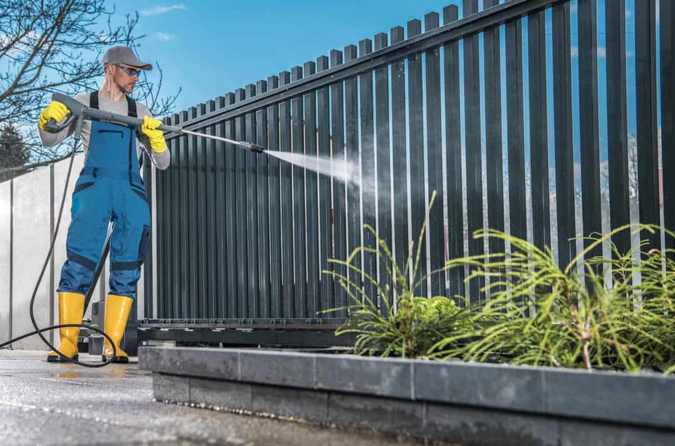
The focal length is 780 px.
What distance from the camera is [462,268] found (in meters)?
4.74

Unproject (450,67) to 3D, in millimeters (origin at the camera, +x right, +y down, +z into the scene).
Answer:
(709, -971, 4879)

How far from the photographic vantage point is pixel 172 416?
286 centimetres

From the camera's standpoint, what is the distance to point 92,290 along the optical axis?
5.96 metres

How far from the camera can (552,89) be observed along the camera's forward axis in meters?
4.34

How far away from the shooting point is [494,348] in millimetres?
2773

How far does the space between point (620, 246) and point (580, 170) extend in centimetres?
47

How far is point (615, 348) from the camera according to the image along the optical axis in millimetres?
3025

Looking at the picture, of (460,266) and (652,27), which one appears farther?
(460,266)

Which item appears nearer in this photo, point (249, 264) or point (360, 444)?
point (360, 444)

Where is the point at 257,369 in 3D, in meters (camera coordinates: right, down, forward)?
(-0.28, 0.52, 2.76)

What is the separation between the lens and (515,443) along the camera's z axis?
80.4 inches

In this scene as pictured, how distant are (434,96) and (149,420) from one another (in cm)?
297

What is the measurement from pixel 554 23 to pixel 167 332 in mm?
4496

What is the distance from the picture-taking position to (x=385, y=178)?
5297 mm

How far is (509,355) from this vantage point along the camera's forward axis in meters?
3.58

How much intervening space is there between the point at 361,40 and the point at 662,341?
342 cm

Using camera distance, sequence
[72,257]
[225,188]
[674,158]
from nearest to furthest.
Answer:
[674,158], [72,257], [225,188]

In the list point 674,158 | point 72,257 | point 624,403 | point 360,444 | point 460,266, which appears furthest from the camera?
point 72,257

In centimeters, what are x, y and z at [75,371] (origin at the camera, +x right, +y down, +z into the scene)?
(-176, 100, 524)

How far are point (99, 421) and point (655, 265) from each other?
236 cm

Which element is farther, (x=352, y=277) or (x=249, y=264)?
(x=249, y=264)

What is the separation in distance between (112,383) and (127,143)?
211cm
